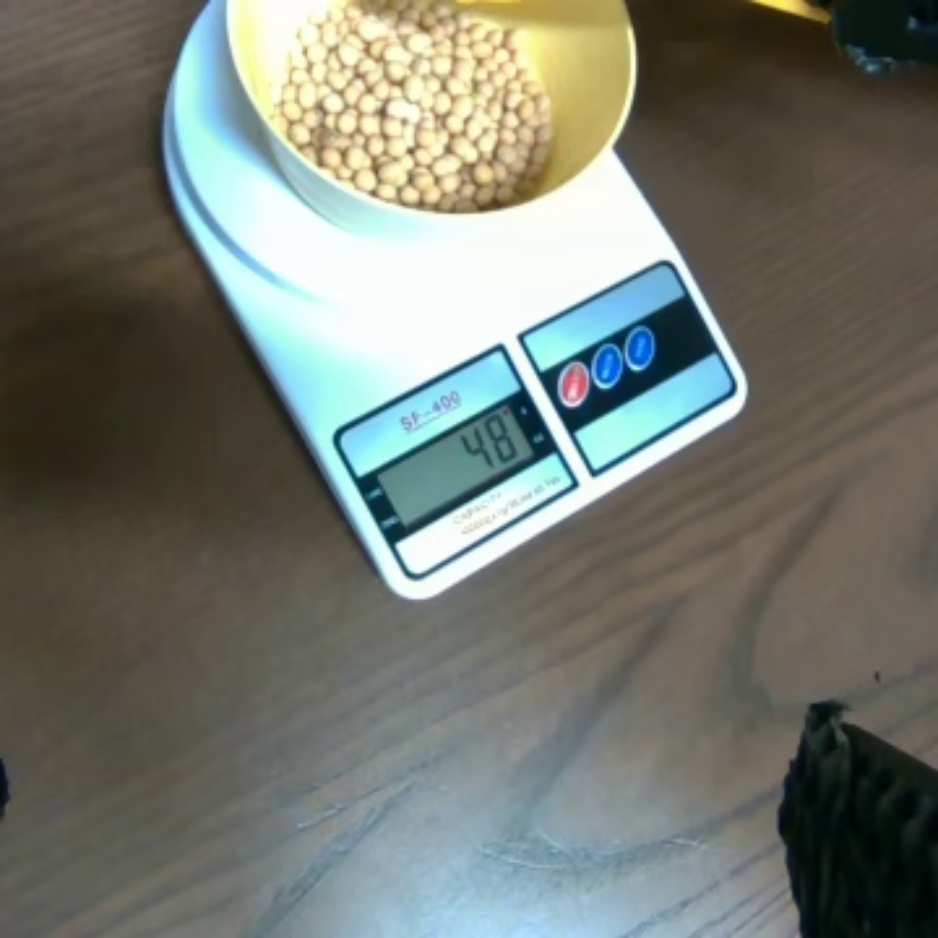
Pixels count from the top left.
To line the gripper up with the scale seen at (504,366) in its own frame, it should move 3 centimetres to the right and 2 centimetres down.
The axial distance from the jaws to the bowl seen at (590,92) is 22 centimetres.
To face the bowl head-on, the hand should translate 6 centimetres to the right and 6 centimetres up.
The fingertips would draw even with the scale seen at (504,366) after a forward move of 20 centimetres.
